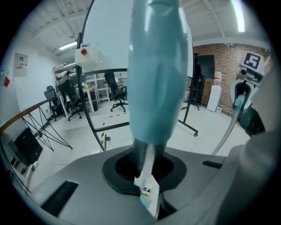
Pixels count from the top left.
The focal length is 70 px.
<question>Camera-wise, pixel x=192, y=68 or pixel x=111, y=73, which is closer? Answer in a sentence.</question>
<answer>In the depth comparison of pixel x=192, y=68 and pixel x=111, y=73, the closer one is pixel x=192, y=68.</answer>
<question>what depth is pixel x=188, y=62 at
No need to be exact. Answer in a sentence.</question>
<answer>From the lens, pixel x=188, y=62 is about 59cm away.</answer>
<question>From the camera's point of view, is pixel x=198, y=146 more than 29cm away? (yes/no)</question>
<answer>yes</answer>
<question>depth of pixel x=88, y=92 relative to pixel x=128, y=134, how much more
No need to be exact. Answer in a sentence.</question>
<answer>The offset in depth of pixel x=88, y=92 relative to pixel x=128, y=134 is 49cm.</answer>
